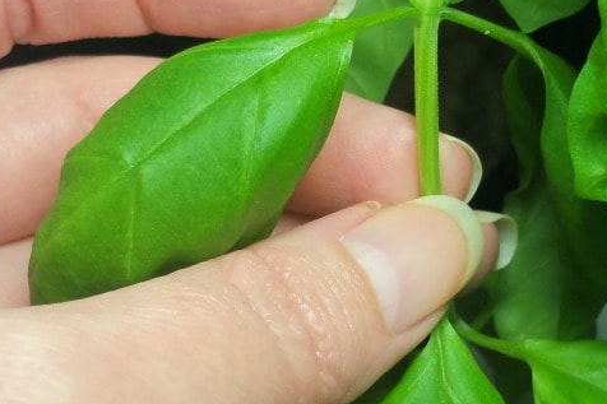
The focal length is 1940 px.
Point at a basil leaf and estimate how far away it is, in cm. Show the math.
Pixel: (191, 161)
Endpoints: (29, 287), (350, 33)
Span in the image = √((350 - 29)² + (287 - 33)²) = 409 px
Actual span ≈ 5.0 cm
Distance = focal length · actual span / span in the image = 1940 · 5.0 / 409 = 23.7 cm
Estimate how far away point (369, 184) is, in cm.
29.8
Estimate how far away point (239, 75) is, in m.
0.239
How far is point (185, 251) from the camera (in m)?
0.242
